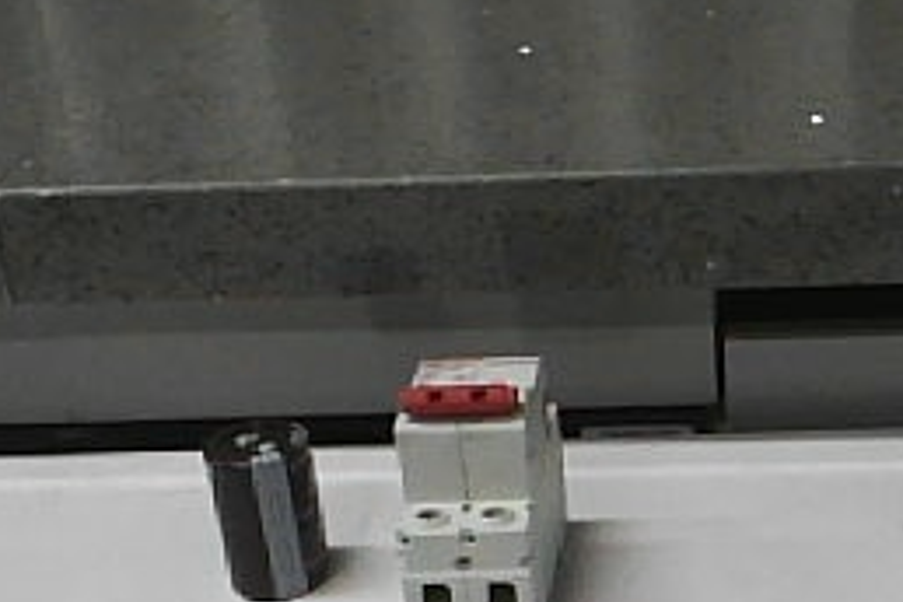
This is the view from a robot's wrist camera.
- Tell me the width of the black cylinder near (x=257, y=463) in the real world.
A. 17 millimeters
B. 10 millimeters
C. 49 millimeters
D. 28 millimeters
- D.
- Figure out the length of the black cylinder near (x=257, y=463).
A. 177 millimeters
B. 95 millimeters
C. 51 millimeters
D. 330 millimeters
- C.
